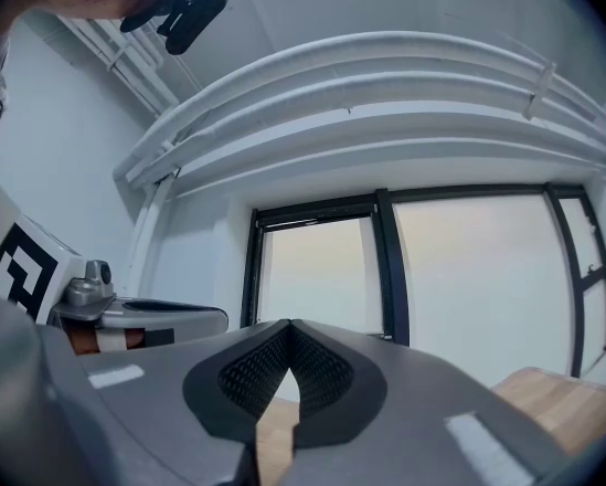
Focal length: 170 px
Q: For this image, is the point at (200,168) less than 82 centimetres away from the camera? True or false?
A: false
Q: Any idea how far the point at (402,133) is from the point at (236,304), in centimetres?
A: 136.8 centimetres
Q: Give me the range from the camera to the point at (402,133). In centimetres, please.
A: 75.8 centimetres
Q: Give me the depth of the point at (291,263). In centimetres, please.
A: 104.1 centimetres
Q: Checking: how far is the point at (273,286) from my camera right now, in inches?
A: 40.4 inches
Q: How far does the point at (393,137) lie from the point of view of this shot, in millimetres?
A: 772 millimetres
